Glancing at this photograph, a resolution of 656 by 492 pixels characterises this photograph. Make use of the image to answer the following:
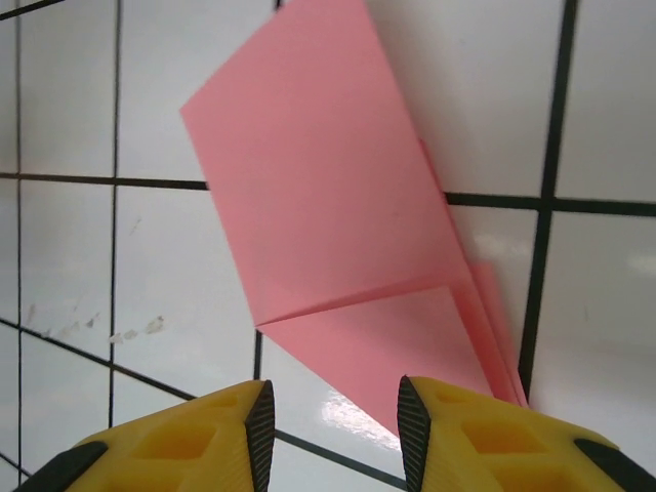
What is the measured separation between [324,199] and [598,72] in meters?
0.08

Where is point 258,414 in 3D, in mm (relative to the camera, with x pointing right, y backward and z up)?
(-14, -80, -33)

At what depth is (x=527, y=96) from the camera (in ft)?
0.38

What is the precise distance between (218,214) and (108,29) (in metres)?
0.12

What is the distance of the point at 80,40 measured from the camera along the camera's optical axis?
0.22 m

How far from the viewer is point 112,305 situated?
8.57 inches

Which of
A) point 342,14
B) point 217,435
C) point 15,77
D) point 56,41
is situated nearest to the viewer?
point 217,435

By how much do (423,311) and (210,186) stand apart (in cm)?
10.6

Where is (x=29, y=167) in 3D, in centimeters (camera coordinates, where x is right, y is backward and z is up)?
(-18.7, -25.1, 5.2)

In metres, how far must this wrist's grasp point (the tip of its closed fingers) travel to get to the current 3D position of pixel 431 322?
0.04

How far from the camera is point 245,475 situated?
7.0 centimetres

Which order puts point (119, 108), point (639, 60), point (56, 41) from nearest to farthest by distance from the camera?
point (639, 60)
point (119, 108)
point (56, 41)

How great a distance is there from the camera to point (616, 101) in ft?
0.35

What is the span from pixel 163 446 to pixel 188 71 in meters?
0.16

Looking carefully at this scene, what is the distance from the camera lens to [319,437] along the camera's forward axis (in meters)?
0.16

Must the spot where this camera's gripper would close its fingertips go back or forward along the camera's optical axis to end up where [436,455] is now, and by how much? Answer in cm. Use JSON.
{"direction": "back", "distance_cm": 2.9}

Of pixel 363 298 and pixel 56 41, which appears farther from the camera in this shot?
pixel 56 41

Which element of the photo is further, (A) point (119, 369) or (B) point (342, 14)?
(A) point (119, 369)

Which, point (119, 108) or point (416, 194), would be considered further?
point (119, 108)

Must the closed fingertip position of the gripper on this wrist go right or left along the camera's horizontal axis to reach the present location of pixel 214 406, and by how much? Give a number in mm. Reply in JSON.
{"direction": "left", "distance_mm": 23}

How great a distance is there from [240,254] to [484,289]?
0.317 feet

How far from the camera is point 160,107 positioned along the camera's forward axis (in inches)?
7.51

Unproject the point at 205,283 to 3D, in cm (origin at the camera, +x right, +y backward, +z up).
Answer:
(-5.5, -18.3, -1.5)

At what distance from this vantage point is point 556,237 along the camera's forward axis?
11.5 cm

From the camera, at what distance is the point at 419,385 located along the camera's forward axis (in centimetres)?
8.3

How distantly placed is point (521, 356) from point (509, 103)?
0.248ft

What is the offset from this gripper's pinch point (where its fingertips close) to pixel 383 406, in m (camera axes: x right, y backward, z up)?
(0.017, -0.047, -0.020)
